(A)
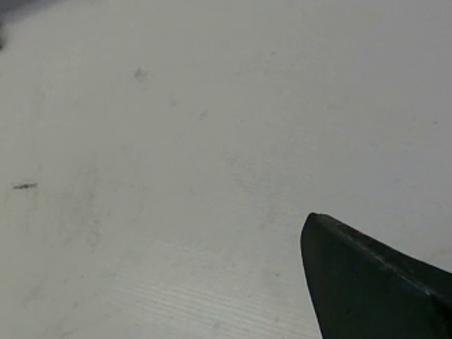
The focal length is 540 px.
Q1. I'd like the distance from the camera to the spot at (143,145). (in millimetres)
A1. 525 mm

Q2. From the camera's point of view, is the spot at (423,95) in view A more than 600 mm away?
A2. no

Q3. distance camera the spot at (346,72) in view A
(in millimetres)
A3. 507 mm

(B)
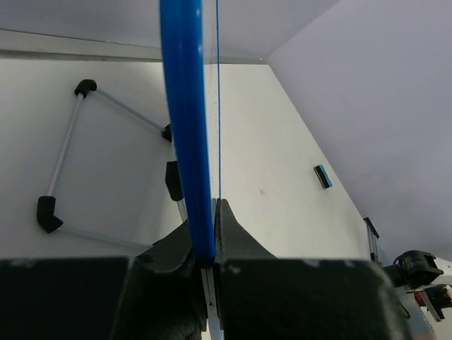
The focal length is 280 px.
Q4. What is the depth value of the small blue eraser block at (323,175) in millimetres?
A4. 809 mm

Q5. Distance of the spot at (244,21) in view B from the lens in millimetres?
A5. 598 mm

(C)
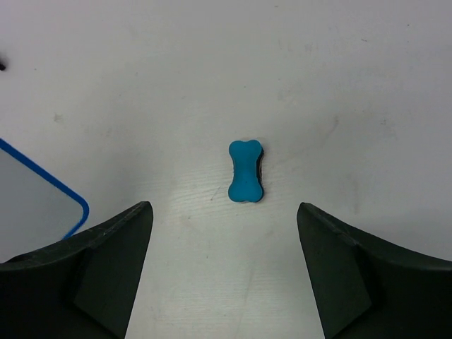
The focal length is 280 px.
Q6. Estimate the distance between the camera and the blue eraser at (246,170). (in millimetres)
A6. 314 mm

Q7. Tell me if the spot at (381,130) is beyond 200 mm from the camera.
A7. yes

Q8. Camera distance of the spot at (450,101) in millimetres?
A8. 295 mm

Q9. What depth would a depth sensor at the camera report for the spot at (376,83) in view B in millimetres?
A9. 931 mm

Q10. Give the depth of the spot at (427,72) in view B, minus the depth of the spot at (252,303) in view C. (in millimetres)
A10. 556 mm

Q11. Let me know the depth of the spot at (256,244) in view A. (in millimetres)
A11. 456 mm

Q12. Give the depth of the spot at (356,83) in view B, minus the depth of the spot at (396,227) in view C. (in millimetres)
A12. 664 mm

